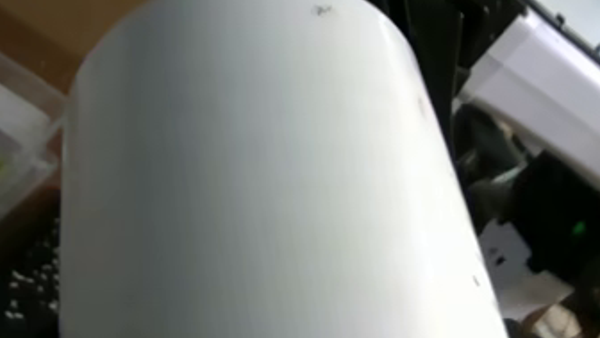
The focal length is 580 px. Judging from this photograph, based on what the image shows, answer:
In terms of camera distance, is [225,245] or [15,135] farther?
[15,135]

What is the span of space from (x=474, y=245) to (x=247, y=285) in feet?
0.131

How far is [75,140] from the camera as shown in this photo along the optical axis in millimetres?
94

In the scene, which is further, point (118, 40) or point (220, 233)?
point (118, 40)

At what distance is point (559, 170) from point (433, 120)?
13.78 inches

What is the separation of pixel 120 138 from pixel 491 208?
1.320ft

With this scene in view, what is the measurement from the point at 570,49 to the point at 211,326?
0.950 feet

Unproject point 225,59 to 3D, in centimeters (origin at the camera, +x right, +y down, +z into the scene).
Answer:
(-1.1, -1.6, 8.4)

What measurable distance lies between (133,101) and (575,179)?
0.384m

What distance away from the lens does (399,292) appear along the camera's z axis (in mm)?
73

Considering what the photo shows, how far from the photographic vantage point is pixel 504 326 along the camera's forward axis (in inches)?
3.52

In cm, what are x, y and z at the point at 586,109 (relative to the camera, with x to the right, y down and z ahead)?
(15.7, -3.3, 32.2)

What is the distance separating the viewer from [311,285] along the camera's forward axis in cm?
7.0

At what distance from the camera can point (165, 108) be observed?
83mm

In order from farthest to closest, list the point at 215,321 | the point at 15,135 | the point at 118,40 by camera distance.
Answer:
the point at 15,135 → the point at 118,40 → the point at 215,321

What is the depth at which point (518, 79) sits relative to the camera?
0.973ft

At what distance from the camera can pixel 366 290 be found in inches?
2.80

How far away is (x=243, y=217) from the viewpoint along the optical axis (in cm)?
7.3

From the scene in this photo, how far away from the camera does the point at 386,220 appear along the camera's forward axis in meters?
0.077

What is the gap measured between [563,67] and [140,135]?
0.894 ft

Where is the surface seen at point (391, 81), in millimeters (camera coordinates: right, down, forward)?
(15, -14, 94)

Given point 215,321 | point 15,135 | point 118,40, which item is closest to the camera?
point 215,321

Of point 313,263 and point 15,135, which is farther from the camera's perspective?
point 15,135
